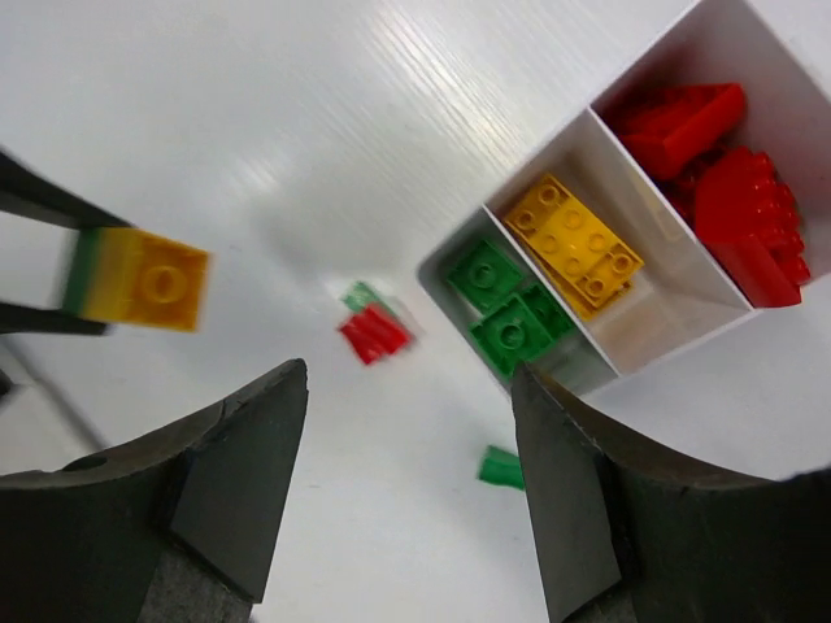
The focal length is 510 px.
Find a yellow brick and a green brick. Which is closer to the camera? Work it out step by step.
Yellow brick: at (148, 279), depth ≈ 17.3 cm
Green brick: at (483, 275), depth ≈ 28.2 cm
Depths: 17.3 < 28.2
Closer: yellow brick
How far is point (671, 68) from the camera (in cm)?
19.8
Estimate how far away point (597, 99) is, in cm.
17.8
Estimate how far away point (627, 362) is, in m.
0.214
